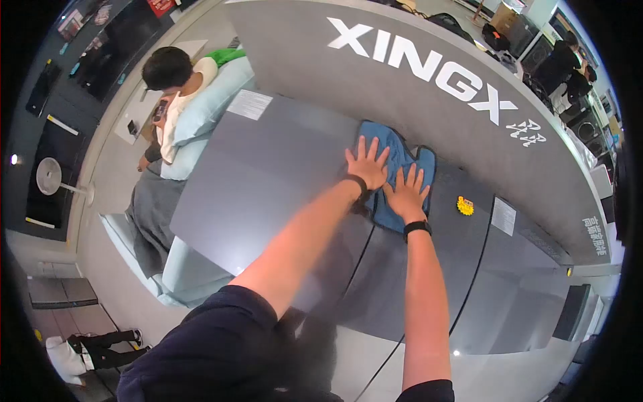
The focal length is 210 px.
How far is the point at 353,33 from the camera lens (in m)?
0.34

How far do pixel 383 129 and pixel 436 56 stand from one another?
10.50 inches

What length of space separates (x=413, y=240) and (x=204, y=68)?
3.475ft

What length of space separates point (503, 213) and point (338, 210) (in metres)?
0.59

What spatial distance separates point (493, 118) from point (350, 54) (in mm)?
394

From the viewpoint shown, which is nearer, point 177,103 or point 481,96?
point 481,96

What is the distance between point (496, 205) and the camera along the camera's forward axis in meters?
0.47

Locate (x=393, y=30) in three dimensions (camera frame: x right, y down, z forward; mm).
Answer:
(157, -335, 291)

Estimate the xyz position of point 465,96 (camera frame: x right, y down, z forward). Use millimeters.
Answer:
(351, -234, 341)

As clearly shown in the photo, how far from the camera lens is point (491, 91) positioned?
10.85 inches

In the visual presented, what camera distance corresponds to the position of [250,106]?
0.58 metres

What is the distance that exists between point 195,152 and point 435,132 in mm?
969

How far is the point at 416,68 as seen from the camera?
35.7 centimetres

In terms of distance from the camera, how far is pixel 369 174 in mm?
487

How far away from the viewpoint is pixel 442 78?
33.5 cm

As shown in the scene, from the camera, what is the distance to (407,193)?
48.2cm

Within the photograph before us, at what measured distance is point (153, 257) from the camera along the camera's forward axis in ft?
2.79

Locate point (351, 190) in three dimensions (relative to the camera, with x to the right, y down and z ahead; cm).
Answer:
(6.7, -1.2, 38.6)

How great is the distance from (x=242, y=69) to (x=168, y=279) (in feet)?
3.31
